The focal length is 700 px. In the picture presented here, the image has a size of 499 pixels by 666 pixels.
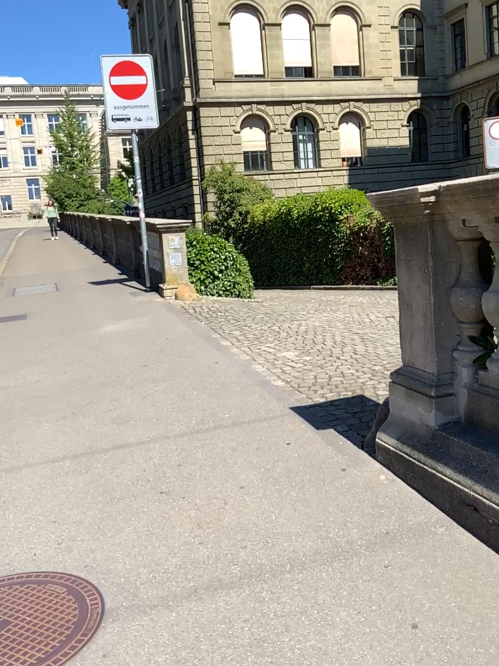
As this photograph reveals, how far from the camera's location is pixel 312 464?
3584 millimetres

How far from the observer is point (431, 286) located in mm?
3199

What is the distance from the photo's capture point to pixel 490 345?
3066mm

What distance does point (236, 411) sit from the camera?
14.6 feet

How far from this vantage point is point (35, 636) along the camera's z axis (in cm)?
239

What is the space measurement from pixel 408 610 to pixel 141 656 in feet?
2.88

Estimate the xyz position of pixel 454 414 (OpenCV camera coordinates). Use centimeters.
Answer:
(92, 37, 316)

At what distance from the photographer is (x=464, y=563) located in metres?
2.61

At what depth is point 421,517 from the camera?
297cm

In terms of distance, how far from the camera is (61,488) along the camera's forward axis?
3654 mm

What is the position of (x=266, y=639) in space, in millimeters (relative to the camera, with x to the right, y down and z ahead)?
(55, 972, 2281)

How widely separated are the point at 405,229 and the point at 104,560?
6.47 feet

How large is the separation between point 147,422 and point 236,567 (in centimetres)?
190

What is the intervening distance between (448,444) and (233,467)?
1144 millimetres

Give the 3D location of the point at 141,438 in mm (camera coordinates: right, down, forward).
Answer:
(-644, 624, 4235)

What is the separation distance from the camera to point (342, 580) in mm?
2571
